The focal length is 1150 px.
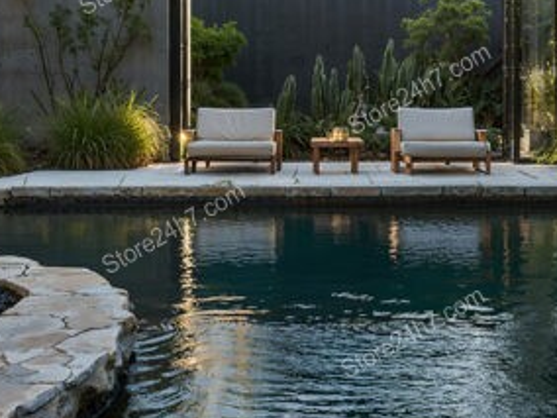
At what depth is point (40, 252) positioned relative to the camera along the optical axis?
23.0 ft

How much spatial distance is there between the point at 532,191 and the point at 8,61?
6.73 meters

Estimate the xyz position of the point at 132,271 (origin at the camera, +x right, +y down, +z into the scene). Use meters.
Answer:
(-0.81, 0.35, 6.35)

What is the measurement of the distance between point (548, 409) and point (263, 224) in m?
4.76

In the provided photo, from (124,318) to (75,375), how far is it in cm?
83

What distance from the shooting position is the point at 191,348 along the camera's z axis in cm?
455

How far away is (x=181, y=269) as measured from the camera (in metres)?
6.39

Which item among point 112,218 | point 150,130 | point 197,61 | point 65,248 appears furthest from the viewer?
point 197,61

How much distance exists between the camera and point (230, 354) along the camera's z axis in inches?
175

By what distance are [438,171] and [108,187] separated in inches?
141

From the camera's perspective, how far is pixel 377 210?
30.2ft

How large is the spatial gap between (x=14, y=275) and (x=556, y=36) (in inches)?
372

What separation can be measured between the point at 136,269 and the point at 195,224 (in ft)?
6.52

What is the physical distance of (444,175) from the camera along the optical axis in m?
11.0

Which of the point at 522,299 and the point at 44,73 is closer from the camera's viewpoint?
the point at 522,299

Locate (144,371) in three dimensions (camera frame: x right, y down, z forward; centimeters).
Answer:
(-49, 59, 422)

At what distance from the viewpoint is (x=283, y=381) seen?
13.4 ft

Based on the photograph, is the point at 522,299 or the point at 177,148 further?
the point at 177,148

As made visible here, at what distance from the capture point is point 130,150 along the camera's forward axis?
1189 centimetres

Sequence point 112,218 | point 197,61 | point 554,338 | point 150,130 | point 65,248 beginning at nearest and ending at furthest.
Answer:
point 554,338 → point 65,248 → point 112,218 → point 150,130 → point 197,61

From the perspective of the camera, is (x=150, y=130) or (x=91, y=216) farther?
(x=150, y=130)

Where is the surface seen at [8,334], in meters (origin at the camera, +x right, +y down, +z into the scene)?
(-0.94, 0.44, 4.03)

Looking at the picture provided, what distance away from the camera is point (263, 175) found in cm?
1089
